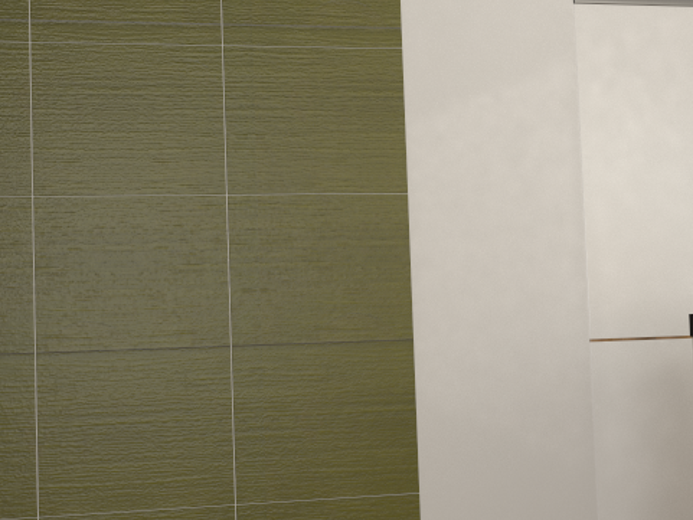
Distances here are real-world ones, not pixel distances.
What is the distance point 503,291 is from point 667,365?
555 mm

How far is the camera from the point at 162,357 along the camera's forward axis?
3413 mm

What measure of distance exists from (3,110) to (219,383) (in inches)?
36.6

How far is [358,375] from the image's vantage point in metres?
3.55

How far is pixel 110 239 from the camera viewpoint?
11.1ft

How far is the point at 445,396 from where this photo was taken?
3621 mm

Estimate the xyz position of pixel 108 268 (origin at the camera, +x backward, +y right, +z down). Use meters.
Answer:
(-3.39, -0.64, 0.02)

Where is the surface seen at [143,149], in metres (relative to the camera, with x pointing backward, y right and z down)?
(-3.43, -0.55, -0.30)

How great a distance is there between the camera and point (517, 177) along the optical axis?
372 centimetres

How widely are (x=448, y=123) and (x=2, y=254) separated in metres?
1.30

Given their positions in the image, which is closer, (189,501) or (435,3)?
(189,501)

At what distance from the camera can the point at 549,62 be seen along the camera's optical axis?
3.76 metres

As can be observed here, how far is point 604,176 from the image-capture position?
3.79m

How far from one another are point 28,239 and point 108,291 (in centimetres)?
25

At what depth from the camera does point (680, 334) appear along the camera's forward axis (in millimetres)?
3828

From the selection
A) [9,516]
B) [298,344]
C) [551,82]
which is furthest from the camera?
[551,82]

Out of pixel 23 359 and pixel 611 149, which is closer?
pixel 23 359

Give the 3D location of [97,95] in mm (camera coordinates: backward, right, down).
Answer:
(-3404, -671, -442)

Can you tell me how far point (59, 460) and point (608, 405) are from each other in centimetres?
157

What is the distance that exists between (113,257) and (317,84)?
29.5 inches

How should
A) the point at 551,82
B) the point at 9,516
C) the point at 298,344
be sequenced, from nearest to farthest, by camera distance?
the point at 9,516 < the point at 298,344 < the point at 551,82

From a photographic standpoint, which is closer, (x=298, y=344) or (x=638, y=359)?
(x=298, y=344)

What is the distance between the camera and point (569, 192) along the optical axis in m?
3.76
